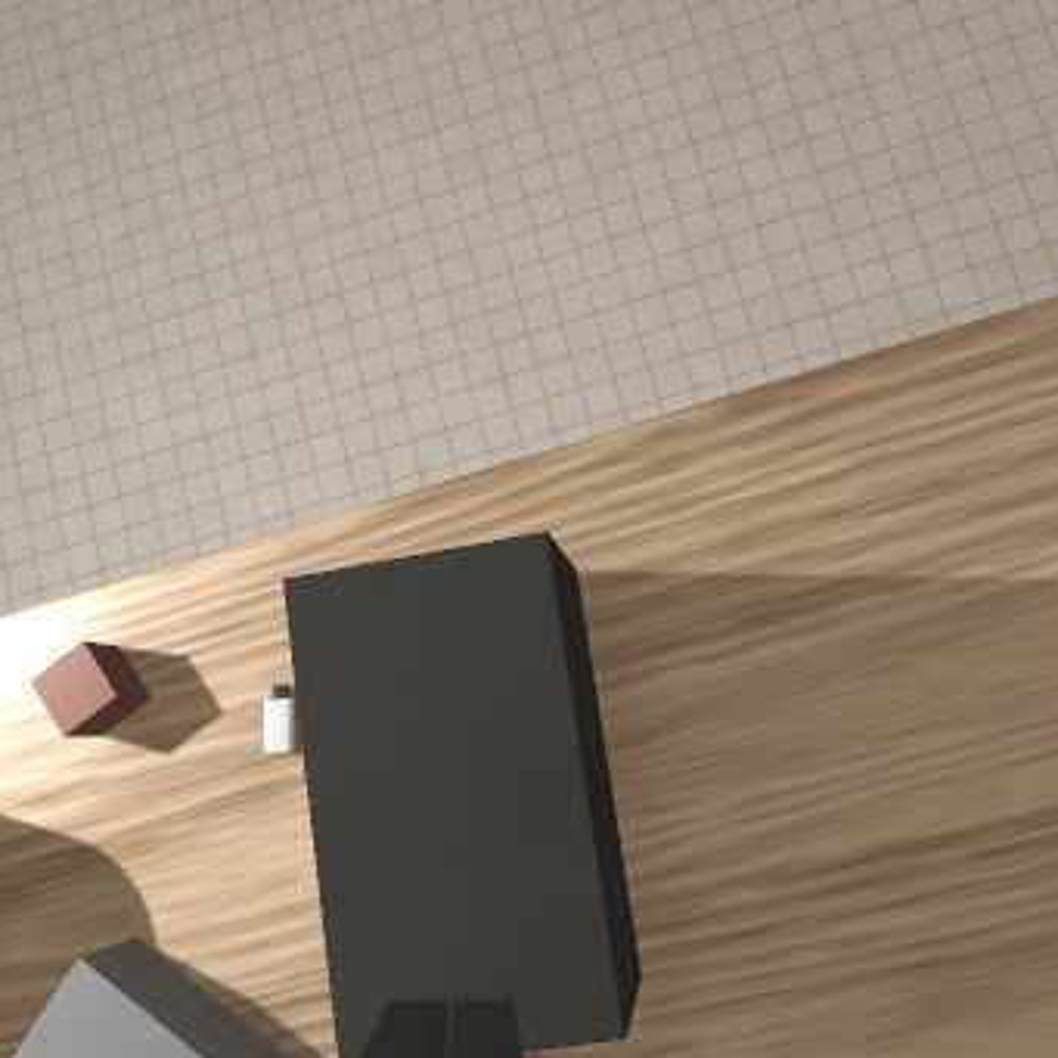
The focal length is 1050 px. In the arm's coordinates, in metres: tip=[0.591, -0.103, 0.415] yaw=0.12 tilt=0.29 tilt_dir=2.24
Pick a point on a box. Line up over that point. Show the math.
Box: at (463, 792)
Going straight down, the gripper lands at: (629, 821)
Gap right in the image ~ -0.050 m
Gap up in the image ~ 0.016 m
Image right, in the arm's axes = (cos(yaw), sin(yaw)) = (cos(0.12), sin(0.12)) = (0.993, 0.120)
Image up, in the arm's axes = (-sin(yaw), cos(yaw)) = (-0.120, 0.993)
Move = gap right * image right + gap up * image up = -0.050 * (0.993, 0.120) + 0.016 * (-0.120, 0.993) = (-0.052, 0.010) m
Target = tip + move = (0.591, -0.103) + (-0.052, 0.010) = (0.539, -0.093) m
Length of the move = sqrt((-0.052)**2 + 0.010**2) = 0.053 m
Lined up already (within 0.02 m)? 0.053 >= 0.02, so no
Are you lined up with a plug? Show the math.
Plug: at (277, 721)
Going straight down, the gripper lands at: (629, 821)
Gap right in the image ~ -0.156 m
Gap up in the image ~ 0.042 m
Image right, in the arm's axes = (cos(yaw), sin(yaw)) = (cos(0.12), sin(0.12)) = (0.993, 0.120)
Image up, in the arm's axes = (-sin(yaw), cos(yaw)) = (-0.120, 0.993)
Move = gap right * image right + gap up * image up = -0.156 * (0.993, 0.120) + 0.042 * (-0.120, 0.993) = (-0.160, 0.023) m
Target = tip + move = (0.591, -0.103) + (-0.160, 0.023) = (0.431, -0.080) m
Length of the move = sqrt((-0.160)**2 + 0.023**2) = 0.162 m
Lined up (within 0.02 m)? 0.162 >= 0.02, so no
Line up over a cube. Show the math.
Cube: at (91, 690)
Going straight down, the gripper lands at: (629, 821)
Gap right in the image ~ -0.233 m
Gap up in the image ~ 0.054 m
Image right, in the arm's axes = (cos(yaw), sin(yaw)) = (cos(0.12), sin(0.12)) = (0.993, 0.120)
Image up, in the arm's axes = (-sin(yaw), cos(yaw)) = (-0.120, 0.993)
Move = gap right * image right + gap up * image up = -0.233 * (0.993, 0.120) + 0.054 * (-0.120, 0.993) = (-0.238, 0.026) m
Target = tip + move = (0.591, -0.103) + (-0.238, 0.026) = (0.353, -0.077) m
Length of the move = sqrt((-0.238)**2 + 0.026**2) = 0.239 m
Lined up already (within 0.02 m)? 0.239 >= 0.02, so no
